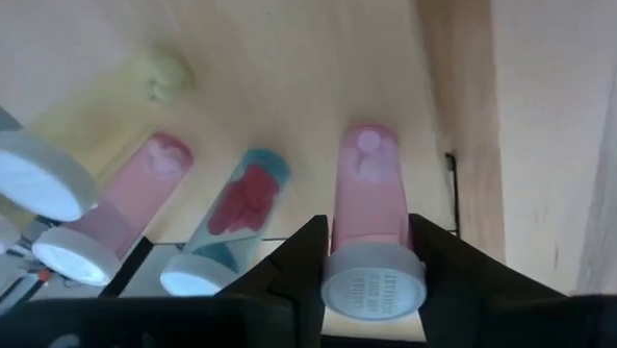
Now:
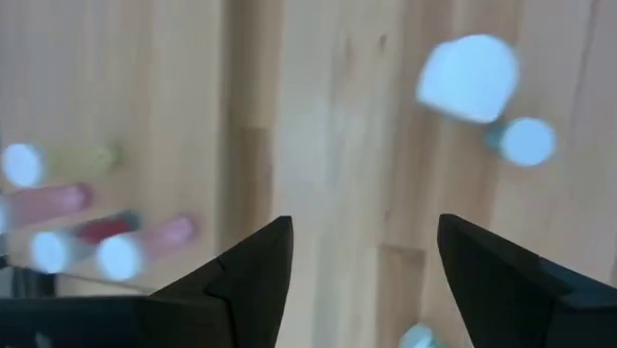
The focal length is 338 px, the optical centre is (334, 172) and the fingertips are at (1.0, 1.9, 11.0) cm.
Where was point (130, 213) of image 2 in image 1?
[261, 152]
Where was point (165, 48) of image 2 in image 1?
out of view
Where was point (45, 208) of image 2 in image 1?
[143, 196]
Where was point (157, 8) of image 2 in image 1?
out of view
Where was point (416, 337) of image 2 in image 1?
out of view
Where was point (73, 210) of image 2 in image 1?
[175, 182]
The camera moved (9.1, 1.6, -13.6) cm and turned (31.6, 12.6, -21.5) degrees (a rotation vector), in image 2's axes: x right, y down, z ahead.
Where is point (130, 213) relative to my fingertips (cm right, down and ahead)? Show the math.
In image 1: (261, 152)
Lens distortion: small
Without the rotation = (261, 152) rotated by (-31.6, -12.6, 21.5) degrees = (141, 306)
Shift in y = 306 − 213 = 93 px
Pixels from centre = 306 − 172 = 134 px
Depth = (focal length × move down − pixels from centre × move ahead) / shift = (338 × 1.6 − 134 × (-13.6)) / 93 = (540.8 − (-1822.4)) / 93 = 2363.2 / 93 = 25.4 cm
Right of the camera ≈ -15.5 cm
Down from the camera ≈ 3.1 cm
Offset = (right, down, depth) − fingertips = (-15.5, 3.1, 25.4) − (1.0, 1.9, 11.0) = (-16.5, 1.2, 14.4) cm
Would the fingertips close on that exact spot? no
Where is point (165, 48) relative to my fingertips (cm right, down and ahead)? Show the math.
In image 1: out of view, so can't triangulate
Depth ≈ 23.7 cm
Right of the camera = (x − centre x) × depth / focal length = (165 − 334) × 23.7 / 338 = -11.8 cm
Down from the camera = (y − centre y) × depth / focal length = (48 − 172) × 23.7 / 338 = -8.7 cm
Offset = (right, down, depth) − fingertips = (-11.8, -8.7, 23.7) − (1.0, 1.9, 11.0) = (-12.8, -10.6, 12.7) cm
Would the fingertips close on that exact spot? no
